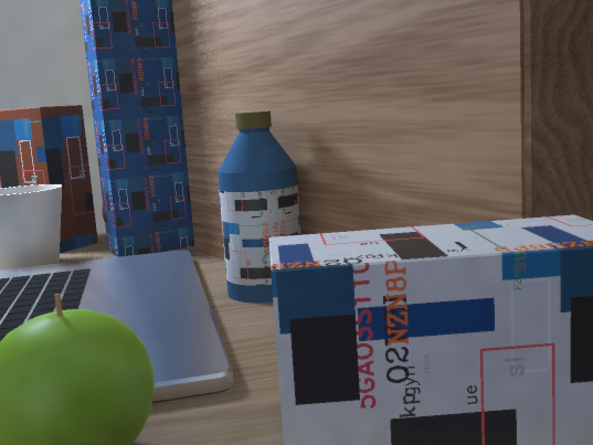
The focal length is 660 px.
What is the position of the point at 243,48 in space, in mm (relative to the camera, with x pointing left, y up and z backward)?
(50, 164, -613)

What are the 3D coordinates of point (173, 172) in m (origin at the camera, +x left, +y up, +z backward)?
(0.144, 0.058, -0.769)

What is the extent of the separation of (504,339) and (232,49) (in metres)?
0.438

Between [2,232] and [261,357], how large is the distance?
40.2 cm

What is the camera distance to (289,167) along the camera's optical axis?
0.542 meters

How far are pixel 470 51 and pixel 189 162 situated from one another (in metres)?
0.414

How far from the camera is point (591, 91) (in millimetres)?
410

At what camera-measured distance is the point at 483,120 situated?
0.402 m

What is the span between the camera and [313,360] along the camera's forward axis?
10.85 inches

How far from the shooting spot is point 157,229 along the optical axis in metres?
0.768

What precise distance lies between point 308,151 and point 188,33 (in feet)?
0.785

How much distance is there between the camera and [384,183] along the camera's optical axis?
1.584ft

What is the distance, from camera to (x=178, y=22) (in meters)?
0.714

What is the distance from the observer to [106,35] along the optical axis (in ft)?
2.339

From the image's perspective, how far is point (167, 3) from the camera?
0.741m

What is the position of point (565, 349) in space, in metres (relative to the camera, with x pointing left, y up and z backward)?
(-0.114, -0.054, -0.281)
